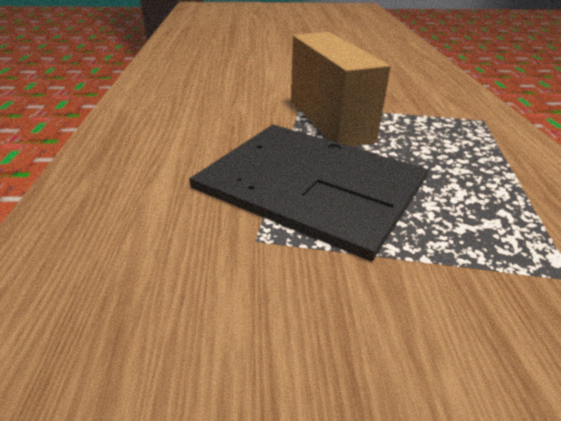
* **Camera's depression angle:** 37°
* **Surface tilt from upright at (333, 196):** 90°
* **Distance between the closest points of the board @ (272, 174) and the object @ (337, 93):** 0.005 metres
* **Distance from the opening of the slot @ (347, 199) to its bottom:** 0.004 metres
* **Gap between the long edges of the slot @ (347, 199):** 0.035 metres
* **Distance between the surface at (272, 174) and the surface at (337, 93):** 0.132 metres
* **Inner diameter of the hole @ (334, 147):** 0.016 metres
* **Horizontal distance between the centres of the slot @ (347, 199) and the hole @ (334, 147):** 0.108 metres
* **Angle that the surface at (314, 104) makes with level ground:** 90°
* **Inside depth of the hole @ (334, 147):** 0.004 metres
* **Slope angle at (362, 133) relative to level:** 90°
